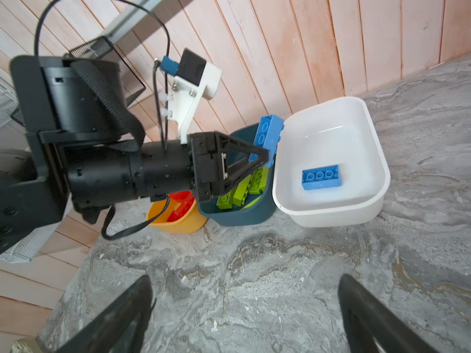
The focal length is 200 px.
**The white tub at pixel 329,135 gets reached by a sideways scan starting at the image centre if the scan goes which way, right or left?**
Right

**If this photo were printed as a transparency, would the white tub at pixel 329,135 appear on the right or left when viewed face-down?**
Left

